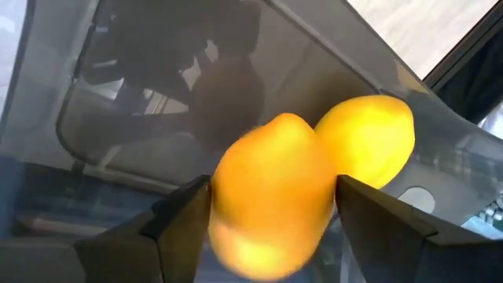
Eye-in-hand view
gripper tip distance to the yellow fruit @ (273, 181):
2cm
